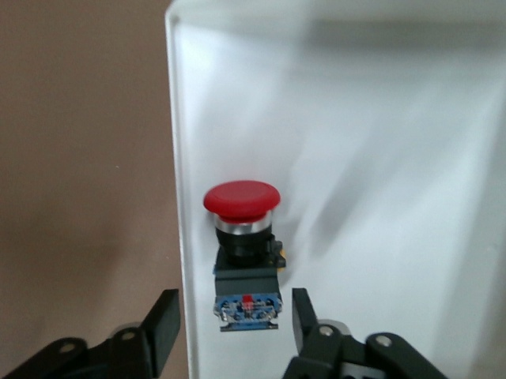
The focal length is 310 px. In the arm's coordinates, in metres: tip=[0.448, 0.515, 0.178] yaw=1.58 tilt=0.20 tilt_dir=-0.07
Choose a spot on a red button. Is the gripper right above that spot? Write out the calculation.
Red button: at (239, 201)
Spot straight below the gripper: (237, 274)
Offset right in the image ≈ 0.001 m
Offset up in the image ≈ 0.043 m
Image right, in the arm's axes = (cos(yaw), sin(yaw)) = (cos(1.58), sin(1.58)) = (-0.009, 1.000)
Image up, in the arm's axes = (-sin(yaw), cos(yaw)) = (-1.000, -0.009)
Move = offset right · image right + offset up · image up = 0.001 · (-0.009, 1.000) + 0.043 · (-1.000, -0.009) = (-0.043, 0.001) m
Target = tip + move = (0.448, 0.515) + (-0.043, 0.001) = (0.405, 0.516) m
Distance to move = √((-0.043)² + 0.001²) = 0.043 m
Lined up (within 0.02 m)? 0.043 ≥ 0.02, so no
